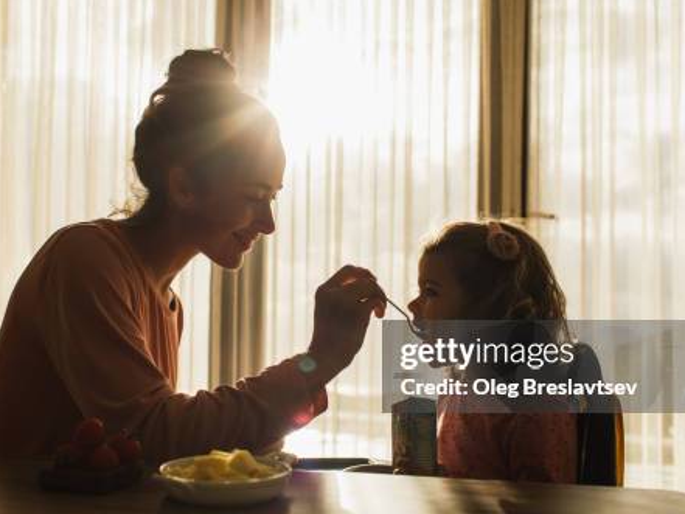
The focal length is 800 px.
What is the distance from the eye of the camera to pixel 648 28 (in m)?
2.69

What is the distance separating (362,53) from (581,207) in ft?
3.01

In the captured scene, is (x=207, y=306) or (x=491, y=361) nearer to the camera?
(x=491, y=361)

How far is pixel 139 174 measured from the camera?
1479 mm

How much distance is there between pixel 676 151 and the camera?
2.66m

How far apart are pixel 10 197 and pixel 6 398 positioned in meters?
2.02

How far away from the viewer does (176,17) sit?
3.01 m

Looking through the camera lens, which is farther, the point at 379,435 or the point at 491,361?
the point at 379,435

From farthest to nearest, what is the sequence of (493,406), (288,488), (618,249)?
(618,249) > (493,406) > (288,488)

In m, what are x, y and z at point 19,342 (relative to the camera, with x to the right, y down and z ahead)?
(-0.53, 0.14, 1.29)

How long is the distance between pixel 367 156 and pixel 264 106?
1.40m

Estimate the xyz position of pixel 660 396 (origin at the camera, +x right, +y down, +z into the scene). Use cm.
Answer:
(101, 45, 262)

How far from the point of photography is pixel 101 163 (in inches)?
120

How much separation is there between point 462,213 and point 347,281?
4.99 ft

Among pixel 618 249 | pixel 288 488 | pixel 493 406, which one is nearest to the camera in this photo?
pixel 288 488

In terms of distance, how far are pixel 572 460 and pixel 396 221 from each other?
144 cm

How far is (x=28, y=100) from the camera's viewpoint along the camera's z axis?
10.1 ft

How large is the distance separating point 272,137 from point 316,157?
1442 mm

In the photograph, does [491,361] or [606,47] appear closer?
[491,361]

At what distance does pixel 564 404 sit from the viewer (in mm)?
1547

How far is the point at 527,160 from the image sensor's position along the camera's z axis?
2.75m

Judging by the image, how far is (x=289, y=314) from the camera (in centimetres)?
290

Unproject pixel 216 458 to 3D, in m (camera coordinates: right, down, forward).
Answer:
(-0.14, 0.22, 0.88)
